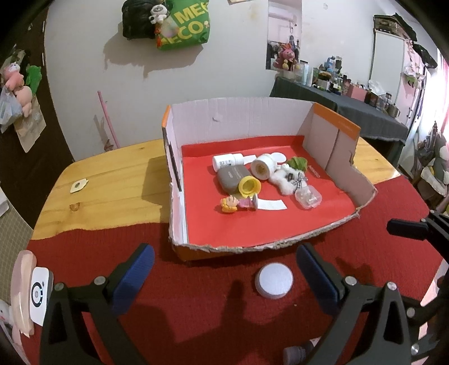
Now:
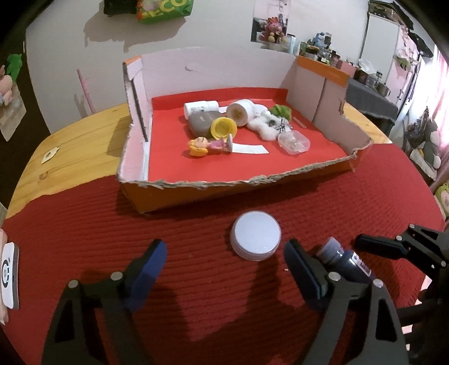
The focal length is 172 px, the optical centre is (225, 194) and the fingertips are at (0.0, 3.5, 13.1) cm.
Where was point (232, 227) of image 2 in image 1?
[257, 275]
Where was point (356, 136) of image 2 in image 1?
[363, 188]
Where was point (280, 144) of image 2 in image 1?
[297, 198]
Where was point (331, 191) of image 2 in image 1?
[337, 240]
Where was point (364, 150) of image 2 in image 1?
[367, 205]
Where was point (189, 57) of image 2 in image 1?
[215, 108]
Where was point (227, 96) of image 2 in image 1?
[251, 146]
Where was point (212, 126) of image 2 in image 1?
[240, 185]
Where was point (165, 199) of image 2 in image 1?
[207, 255]
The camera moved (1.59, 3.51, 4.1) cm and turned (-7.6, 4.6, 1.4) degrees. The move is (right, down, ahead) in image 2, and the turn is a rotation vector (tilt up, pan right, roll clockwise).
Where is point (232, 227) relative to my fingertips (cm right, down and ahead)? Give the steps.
Match in image 1: (257, 275)
Lens distortion: too large to triangulate
Depth ≈ 13.5 cm
Right of the camera = (x − centre x) × depth ÷ focal length = (232 − 225) × 13.5 ÷ 172 = 0.5 cm
Down from the camera = (y − centre y) × depth ÷ focal length = (227 − 194) × 13.5 ÷ 172 = 2.6 cm
From the fingertips = (right, down, depth) − fingertips = (0.5, 2.6, 13.5) − (0.0, 3.5, 13.1) = (0.5, -0.9, 0.4) cm
If I closed now, would that point be between the fingertips? maybe
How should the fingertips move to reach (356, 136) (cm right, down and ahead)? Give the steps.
Match in image 1: (363, 188)
Lens distortion: too large to triangulate
Depth ≈ 17.8 cm
Right of the camera ≈ 18.2 cm
Down from the camera ≈ -8.0 cm
From the fingertips = (right, down, depth) − fingertips = (18.2, -8.0, 17.8) − (0.0, 3.5, 13.1) = (18.2, -11.5, 4.7) cm
If I closed now, would that point be between the fingertips? no
